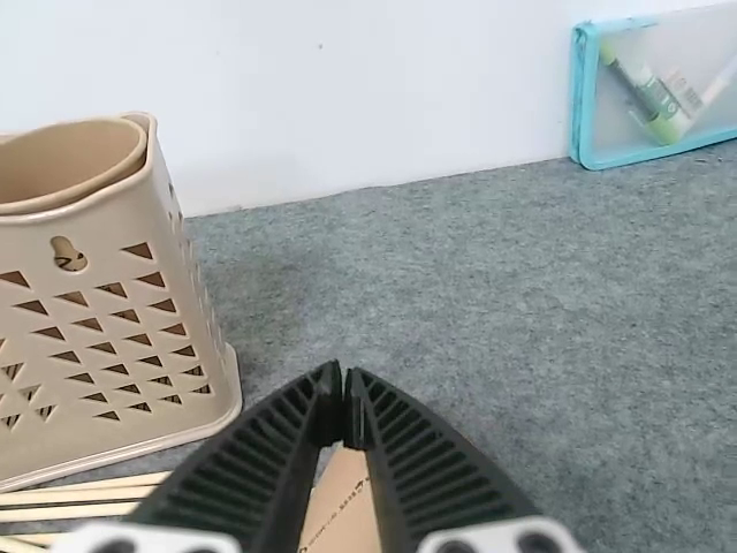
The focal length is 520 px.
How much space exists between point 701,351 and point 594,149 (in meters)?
0.257

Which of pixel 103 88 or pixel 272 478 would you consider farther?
pixel 103 88

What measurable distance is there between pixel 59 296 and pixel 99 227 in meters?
0.042

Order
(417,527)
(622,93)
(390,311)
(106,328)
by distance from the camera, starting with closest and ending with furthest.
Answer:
(417,527)
(106,328)
(390,311)
(622,93)

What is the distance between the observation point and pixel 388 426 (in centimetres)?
10.8

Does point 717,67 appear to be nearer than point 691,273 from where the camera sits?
No

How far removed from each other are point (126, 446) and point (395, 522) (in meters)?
0.265

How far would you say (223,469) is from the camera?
9.0cm

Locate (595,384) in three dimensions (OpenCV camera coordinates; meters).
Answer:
(0.125, 0.061, 0.300)

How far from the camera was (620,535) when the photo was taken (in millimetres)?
233

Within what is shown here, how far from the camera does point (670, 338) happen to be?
324 millimetres

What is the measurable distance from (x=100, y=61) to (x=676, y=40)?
0.487 metres

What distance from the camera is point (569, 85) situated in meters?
0.487

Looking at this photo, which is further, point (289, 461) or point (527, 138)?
point (527, 138)

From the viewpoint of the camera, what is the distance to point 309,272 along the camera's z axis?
40.8 centimetres

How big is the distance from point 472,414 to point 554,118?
1.100 feet

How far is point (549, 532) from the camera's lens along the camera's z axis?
0.073m

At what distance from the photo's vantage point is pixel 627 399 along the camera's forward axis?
290 mm

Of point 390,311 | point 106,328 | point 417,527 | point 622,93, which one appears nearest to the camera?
point 417,527

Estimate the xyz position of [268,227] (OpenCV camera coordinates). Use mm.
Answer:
(-98, -44, 463)

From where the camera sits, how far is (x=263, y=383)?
323mm

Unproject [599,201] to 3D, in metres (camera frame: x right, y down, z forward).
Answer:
(0.192, -0.067, 0.454)

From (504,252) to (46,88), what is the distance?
1.248 feet
